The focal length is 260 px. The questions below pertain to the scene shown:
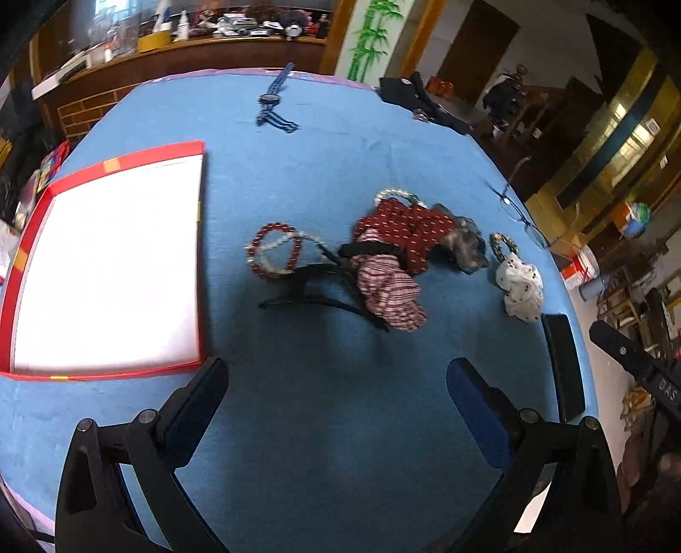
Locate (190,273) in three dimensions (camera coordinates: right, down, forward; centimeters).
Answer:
(-12.9, -1.0, 20.3)

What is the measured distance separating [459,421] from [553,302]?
27.4 cm

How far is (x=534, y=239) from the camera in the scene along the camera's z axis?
0.372 metres

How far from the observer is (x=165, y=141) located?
0.924 feet

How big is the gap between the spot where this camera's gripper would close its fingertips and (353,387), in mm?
82

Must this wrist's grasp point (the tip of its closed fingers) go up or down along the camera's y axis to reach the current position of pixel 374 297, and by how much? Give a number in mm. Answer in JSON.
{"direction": "up", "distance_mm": 26}

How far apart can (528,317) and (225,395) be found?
1.118 ft

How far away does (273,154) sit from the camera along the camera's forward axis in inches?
12.17

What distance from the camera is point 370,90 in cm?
52.9

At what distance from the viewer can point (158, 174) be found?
243mm

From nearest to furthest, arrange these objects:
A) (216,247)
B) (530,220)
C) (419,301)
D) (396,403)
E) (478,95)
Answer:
(396,403) < (216,247) < (419,301) < (530,220) < (478,95)

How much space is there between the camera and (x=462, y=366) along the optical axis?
9.7cm

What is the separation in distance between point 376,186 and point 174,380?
311mm

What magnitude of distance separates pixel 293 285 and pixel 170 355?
0.394 ft

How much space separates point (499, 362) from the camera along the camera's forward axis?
0.239 metres

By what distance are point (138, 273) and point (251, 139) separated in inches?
9.55

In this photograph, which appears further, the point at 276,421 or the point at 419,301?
the point at 419,301

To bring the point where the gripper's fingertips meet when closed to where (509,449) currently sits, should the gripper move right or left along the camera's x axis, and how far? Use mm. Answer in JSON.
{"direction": "right", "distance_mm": 50}

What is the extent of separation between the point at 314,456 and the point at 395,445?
0.065 m

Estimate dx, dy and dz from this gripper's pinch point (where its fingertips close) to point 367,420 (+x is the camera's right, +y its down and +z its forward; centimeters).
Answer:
(2.3, 7.1, 5.5)

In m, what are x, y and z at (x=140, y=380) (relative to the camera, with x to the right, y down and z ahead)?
(-0.156, 0.076, 0.153)

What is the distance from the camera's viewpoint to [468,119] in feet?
9.529

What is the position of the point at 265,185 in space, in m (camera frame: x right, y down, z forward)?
(-0.083, -0.115, 0.278)

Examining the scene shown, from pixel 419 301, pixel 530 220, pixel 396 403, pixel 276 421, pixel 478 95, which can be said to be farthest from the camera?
pixel 478 95

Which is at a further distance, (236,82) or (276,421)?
(236,82)

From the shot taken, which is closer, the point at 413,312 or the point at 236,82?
the point at 413,312

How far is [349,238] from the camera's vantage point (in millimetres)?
267
